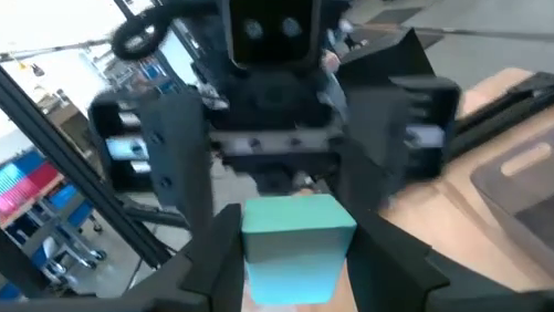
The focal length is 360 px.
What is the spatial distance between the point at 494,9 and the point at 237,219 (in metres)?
4.063

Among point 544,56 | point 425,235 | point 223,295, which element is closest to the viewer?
point 223,295

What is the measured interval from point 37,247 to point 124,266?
861 mm

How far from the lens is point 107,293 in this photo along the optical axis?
9.806 ft

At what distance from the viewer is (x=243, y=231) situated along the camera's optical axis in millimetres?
88

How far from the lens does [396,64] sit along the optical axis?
2332mm

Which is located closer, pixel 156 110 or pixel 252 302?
pixel 156 110

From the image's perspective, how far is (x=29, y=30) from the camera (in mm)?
3884

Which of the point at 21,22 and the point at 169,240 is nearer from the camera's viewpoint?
the point at 169,240

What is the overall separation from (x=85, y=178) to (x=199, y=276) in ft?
1.946

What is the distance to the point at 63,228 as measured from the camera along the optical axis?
3.483m

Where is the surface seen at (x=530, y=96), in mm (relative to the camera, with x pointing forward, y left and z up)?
(586, -408, 95)

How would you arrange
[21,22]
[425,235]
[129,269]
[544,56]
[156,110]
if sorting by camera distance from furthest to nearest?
[21,22] > [129,269] > [544,56] > [425,235] > [156,110]

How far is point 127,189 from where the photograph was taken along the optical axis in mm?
184

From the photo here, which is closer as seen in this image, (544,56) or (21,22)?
(544,56)

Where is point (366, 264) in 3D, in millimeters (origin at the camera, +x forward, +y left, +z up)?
(82, -20, -25)

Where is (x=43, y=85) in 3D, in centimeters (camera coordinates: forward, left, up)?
(421.4, 285.4, 85.9)

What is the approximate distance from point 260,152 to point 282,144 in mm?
12

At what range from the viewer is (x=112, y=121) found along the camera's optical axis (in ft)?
0.573

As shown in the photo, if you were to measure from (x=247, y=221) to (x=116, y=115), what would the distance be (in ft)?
0.379

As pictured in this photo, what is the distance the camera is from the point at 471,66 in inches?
105.31

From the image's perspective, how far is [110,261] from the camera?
3.576m

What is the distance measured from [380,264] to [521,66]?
2.753 m
